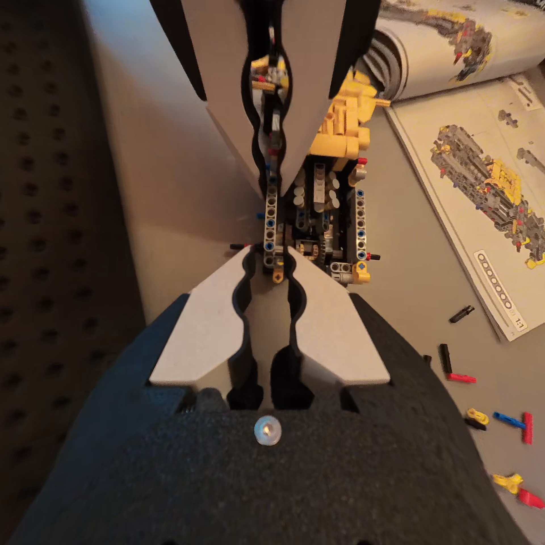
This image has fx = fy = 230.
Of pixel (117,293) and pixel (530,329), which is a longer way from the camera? pixel (530,329)
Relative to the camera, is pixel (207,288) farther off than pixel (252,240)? No.
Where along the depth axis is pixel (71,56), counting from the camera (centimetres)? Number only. 19.4
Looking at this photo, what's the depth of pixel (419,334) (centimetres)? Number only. 20.0
